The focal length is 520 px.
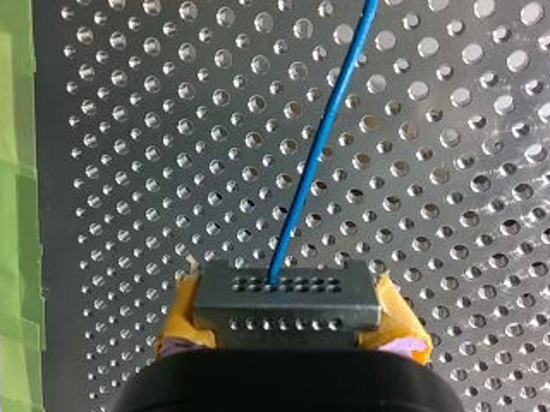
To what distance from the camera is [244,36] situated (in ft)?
0.870

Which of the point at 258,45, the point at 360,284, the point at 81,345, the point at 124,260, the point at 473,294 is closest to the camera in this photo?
the point at 360,284

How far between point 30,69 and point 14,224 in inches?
4.35

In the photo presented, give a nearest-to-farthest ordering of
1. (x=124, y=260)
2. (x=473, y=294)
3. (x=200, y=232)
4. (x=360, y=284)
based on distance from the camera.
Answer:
1. (x=360, y=284)
2. (x=473, y=294)
3. (x=200, y=232)
4. (x=124, y=260)

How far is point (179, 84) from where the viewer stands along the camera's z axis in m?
0.283

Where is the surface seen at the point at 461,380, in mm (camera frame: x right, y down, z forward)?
(113, 106, 311)

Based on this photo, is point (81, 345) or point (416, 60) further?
point (81, 345)

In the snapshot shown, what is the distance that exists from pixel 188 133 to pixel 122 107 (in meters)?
0.041

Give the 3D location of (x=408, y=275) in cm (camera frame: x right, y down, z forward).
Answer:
(7.6, 4.0, 29.6)

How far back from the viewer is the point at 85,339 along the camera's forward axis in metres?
0.382

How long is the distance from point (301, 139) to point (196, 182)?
7.0 centimetres

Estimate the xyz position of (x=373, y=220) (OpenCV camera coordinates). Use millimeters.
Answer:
(55, 8, 285)

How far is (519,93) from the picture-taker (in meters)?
0.241

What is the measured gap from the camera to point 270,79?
269mm

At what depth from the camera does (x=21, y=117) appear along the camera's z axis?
319 mm

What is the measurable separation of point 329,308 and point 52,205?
27.5 cm

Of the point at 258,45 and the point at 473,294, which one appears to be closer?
the point at 258,45

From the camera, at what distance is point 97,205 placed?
33.1 cm

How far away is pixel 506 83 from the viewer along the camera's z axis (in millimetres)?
241

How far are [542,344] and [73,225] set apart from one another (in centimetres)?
29.5

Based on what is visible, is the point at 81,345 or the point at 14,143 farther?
the point at 81,345

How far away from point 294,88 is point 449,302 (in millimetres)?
148

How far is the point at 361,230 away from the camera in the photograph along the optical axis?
0.289m
